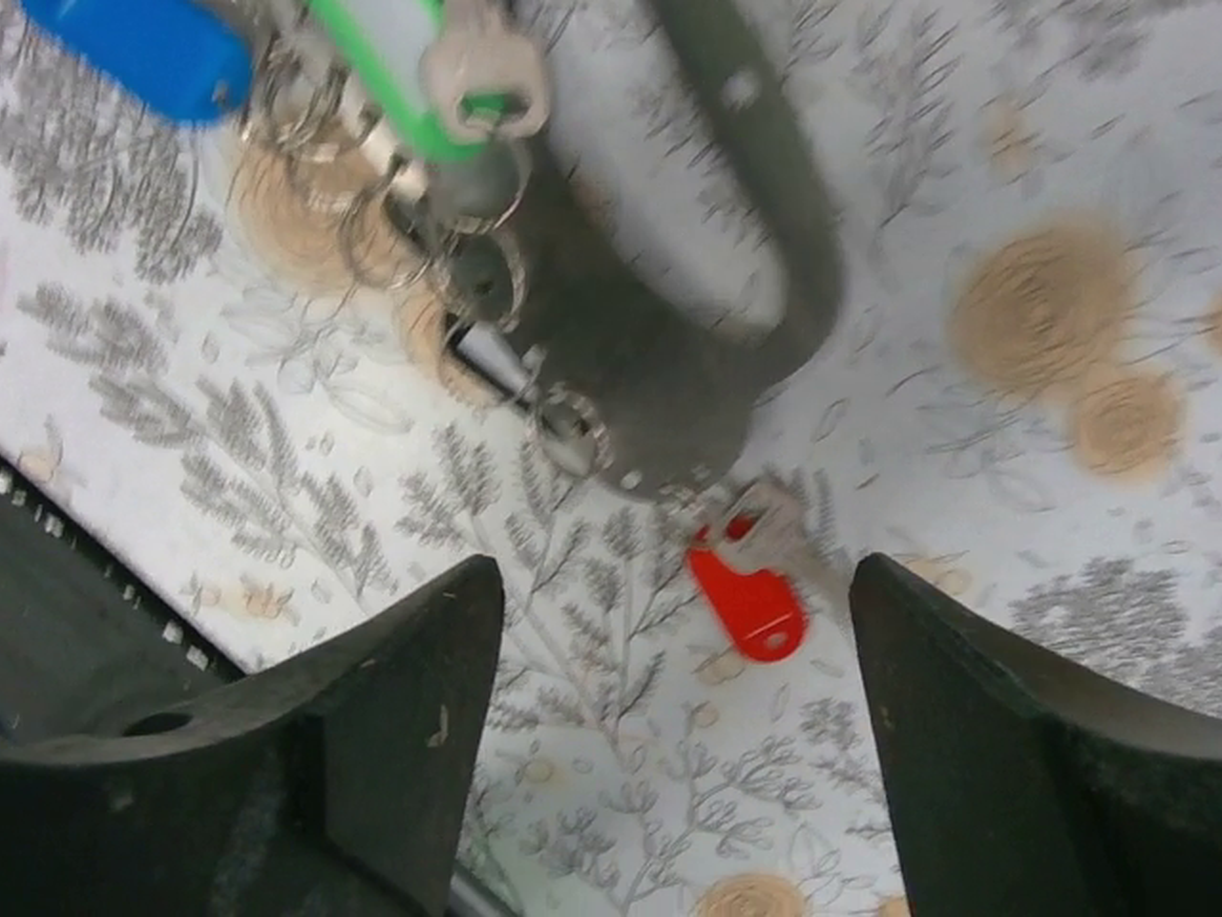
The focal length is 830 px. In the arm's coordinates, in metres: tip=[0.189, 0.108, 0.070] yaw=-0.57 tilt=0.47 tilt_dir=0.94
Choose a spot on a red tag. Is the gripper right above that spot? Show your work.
Red tag: pixel (753, 600)
Going straight down, the gripper lands at: (669, 433)
Offset right in the picture ≈ 0.022 m
Offset up in the picture ≈ -0.050 m
Picture right, in the arm's axes = (cos(yaw), sin(yaw)) = (cos(-0.57), sin(-0.57)) = (0.842, -0.540)
Picture up, in the arm's axes = (-sin(yaw), cos(yaw)) = (0.540, 0.842)
Move = offset right × picture right + offset up × picture up = 0.022 × (0.842, -0.540) + (-0.050) × (0.540, 0.842) = (-0.008, -0.054) m
Target = tip + move = (0.189, 0.108) + (-0.008, -0.054) = (0.181, 0.054) m
Length of the move = √((-0.008)² + (-0.054)²) = 0.055 m
Lined up (within 0.02 m)? 0.055 ≥ 0.02, so no
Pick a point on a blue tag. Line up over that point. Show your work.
Blue tag: pixel (163, 46)
Going straight down, the gripper lands at: (669, 433)
Offset right in the picture ≈ -0.100 m
Offset up in the picture ≈ 0.089 m
Picture right, in the arm's axes = (cos(yaw), sin(yaw)) = (cos(-0.57), sin(-0.57)) = (0.842, -0.540)
Picture up, in the arm's axes = (-sin(yaw), cos(yaw)) = (0.540, 0.842)
Move = offset right × picture right + offset up × picture up = -0.100 × (0.842, -0.540) + 0.089 × (0.540, 0.842) = (-0.036, 0.129) m
Target = tip + move = (0.189, 0.108) + (-0.036, 0.129) = (0.153, 0.237) m
Length of the move = √((-0.036)² + 0.129²) = 0.134 m
Lined up before the move (within 0.02 m)? 0.134 ≥ 0.02, so no
